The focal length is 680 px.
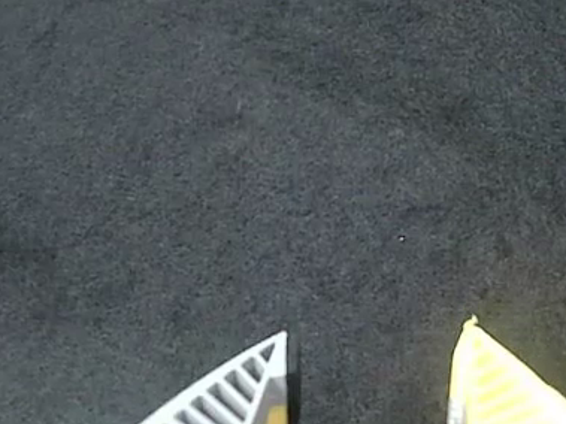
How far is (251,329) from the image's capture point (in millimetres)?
173

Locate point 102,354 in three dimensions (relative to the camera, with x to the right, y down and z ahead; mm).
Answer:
(-45, 36, 172)

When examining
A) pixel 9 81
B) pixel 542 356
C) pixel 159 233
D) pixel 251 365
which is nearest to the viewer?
pixel 251 365

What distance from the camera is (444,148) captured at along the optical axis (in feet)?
0.64

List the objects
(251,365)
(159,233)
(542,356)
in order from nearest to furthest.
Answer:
1. (251,365)
2. (542,356)
3. (159,233)

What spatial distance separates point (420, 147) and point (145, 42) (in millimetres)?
93

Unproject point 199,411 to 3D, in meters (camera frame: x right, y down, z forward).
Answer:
(-0.013, 0.032, 0.109)

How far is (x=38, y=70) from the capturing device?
216 mm

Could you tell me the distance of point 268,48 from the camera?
0.22 meters

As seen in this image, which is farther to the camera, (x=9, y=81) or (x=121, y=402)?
(x=9, y=81)

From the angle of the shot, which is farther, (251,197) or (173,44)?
(173,44)

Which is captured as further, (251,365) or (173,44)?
(173,44)

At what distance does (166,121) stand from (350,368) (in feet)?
0.30

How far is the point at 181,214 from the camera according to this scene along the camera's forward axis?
190 millimetres

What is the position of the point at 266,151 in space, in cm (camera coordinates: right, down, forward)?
(-0.5, -1.7, 19.9)

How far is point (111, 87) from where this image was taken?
0.21m

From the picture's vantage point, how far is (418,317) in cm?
17.2

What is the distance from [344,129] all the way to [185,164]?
47 millimetres

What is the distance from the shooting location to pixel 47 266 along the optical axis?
7.26 inches

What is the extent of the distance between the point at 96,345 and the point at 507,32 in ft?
0.51

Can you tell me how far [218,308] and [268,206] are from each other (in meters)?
0.03

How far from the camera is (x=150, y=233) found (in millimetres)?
188

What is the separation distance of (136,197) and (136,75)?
0.142 ft
